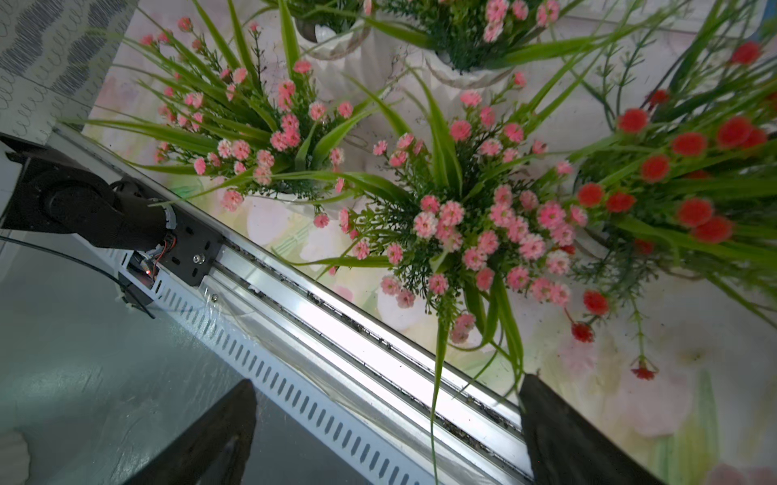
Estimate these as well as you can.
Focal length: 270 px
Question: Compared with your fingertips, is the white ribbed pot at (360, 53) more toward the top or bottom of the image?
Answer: The white ribbed pot at (360, 53) is closer to the top edge than the fingertips.

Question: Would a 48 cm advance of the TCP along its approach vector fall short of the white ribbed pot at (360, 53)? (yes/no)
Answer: no

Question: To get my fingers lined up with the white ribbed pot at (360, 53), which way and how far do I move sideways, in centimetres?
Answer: Probably 2.6 cm left.

